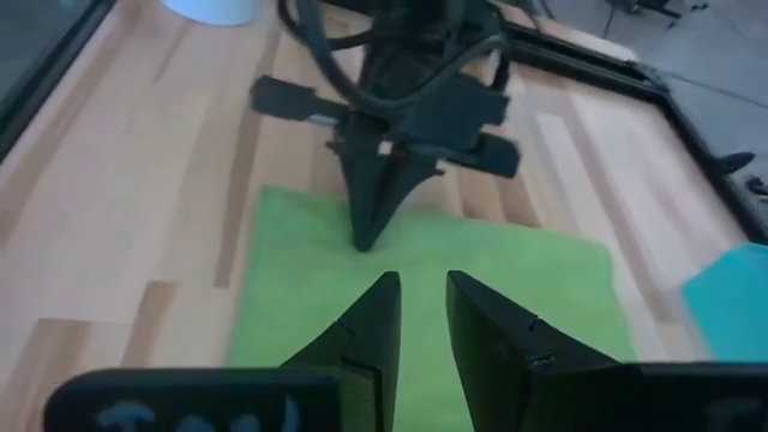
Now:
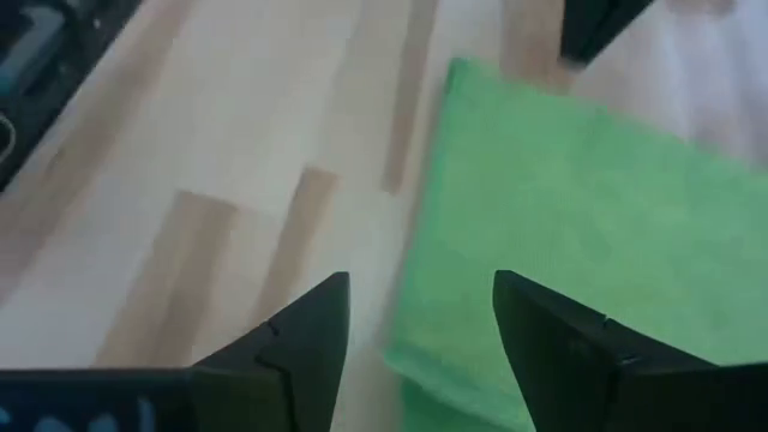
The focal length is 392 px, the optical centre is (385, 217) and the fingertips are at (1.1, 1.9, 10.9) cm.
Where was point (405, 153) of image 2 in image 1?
[231, 258]
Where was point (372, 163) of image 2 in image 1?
[205, 270]
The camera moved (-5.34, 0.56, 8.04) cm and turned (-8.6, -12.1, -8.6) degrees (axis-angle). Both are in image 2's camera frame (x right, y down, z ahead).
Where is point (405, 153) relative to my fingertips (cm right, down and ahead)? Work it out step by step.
In image 1: (231, 258)
Lens distortion: small
Without the rotation = (231, 258) rotated by (8.6, 12.1, 8.6) degrees = (321, 182)
Parallax in x = 321 - 405 = -84 px
Pixels from centre = 321 - 385 = -64 px
Depth = (focal length · move right - pixels from centre · move ahead) / parallax = (392 · (-5.34) - (-64) · 8.04) / (-84) = (-2093.28 - (-514.56)) / (-84) = -1578.72 / (-84) = 18.8 cm
Right of the camera = (x - centre x) · depth / focal length = (405 - 385) · 18.8 / 392 = 1.0 cm
Down from the camera = (y - centre y) · depth / focal length = (153 - 217) · 18.8 / 392 = -3.1 cm
From the fingertips = (right, down, depth) - fingertips = (1.0, -3.1, 18.8) - (1.1, 1.9, 10.9) = (-0.1, -5.0, 7.9) cm
If I closed now, would that point be between the fingertips? no
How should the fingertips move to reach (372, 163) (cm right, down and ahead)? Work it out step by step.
In image 1: (205, 270)
Lens distortion: small
Without the rotation = (205, 270) rotated by (8.6, 12.1, 8.6) degrees = (297, 190)
Parallax in x = 297 - 372 = -75 px
Pixels from centre = 297 - 385 = -88 px
Depth = (focal length · move right - pixels from centre · move ahead) / parallax = (392 · (-5.34) - (-88) · 8.04) / (-75) = (-2093.28 - (-707.52)) / (-75) = -1385.76 / (-75) = 18.5 cm
Right of the camera = (x - centre x) · depth / focal length = (372 - 385) · 18.5 / 392 = -0.6 cm
Down from the camera = (y - centre y) · depth / focal length = (163 - 217) · 18.5 / 392 = -2.5 cm
From the fingertips = (right, down, depth) - fingertips = (-0.6, -2.5, 18.5) - (1.1, 1.9, 10.9) = (-1.7, -4.4, 7.6) cm
If I closed now, would that point be between the fingertips? no
